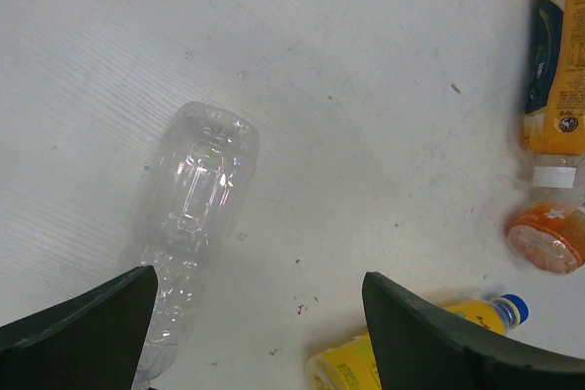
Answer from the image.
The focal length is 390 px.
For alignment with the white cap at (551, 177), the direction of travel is right.
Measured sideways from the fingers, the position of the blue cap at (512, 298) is 23.7 centimeters right.
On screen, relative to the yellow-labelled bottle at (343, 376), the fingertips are higher.
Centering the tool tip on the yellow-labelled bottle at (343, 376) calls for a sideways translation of 5.9 centimeters right.
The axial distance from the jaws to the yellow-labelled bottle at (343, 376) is 1.8 centimeters.
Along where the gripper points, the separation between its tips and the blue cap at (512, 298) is 10.8 centimeters.
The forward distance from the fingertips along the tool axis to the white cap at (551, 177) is 17.7 centimeters.
